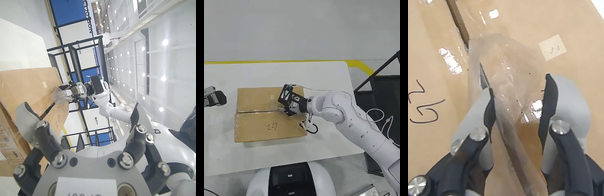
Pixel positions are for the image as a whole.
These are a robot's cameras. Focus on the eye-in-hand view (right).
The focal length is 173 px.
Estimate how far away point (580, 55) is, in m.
0.148
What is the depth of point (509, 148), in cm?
14.4
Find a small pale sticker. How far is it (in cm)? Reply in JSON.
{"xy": [552, 49], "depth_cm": 15.3}
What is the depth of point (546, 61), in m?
0.152
